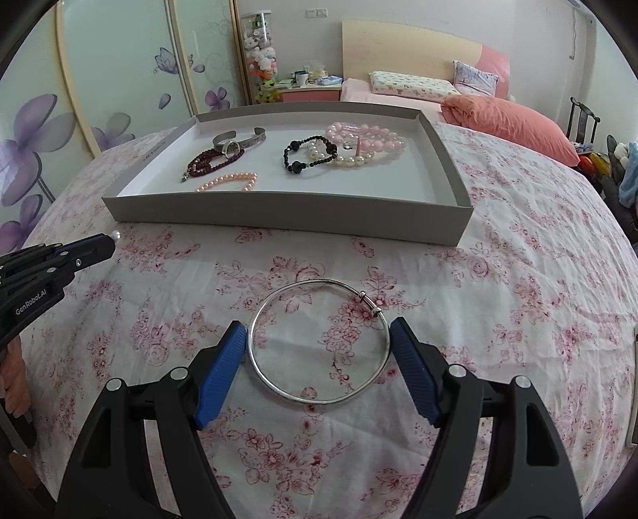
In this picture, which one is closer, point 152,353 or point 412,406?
point 412,406

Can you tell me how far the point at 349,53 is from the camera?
4.746ft

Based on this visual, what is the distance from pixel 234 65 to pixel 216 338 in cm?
226.2

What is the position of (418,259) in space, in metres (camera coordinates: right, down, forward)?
(0.064, 0.000, 0.150)

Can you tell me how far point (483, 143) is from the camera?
0.900ft

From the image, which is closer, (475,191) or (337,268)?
(337,268)

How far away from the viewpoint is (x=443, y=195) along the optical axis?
0.177 metres

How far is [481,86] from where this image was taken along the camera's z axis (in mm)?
1280

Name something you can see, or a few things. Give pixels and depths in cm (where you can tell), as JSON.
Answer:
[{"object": "tray", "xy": [279, 212], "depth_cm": 15.6}, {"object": "thin silver bangle", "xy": [319, 401]}, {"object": "pearl", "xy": [116, 235], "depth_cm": 15.4}]

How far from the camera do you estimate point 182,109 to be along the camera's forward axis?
1.134m

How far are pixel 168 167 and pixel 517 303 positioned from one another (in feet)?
1.251

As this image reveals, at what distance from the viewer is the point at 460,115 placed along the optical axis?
0.900m

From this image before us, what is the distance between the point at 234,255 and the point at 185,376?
102 mm

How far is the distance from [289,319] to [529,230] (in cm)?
22.0

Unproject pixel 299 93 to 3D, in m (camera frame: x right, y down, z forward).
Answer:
(-0.148, -1.258, 1.562)

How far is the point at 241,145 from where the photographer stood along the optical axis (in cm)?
24.8

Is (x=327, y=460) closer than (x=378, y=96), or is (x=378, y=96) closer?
(x=327, y=460)

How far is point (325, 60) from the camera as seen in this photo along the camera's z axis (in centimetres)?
156.2
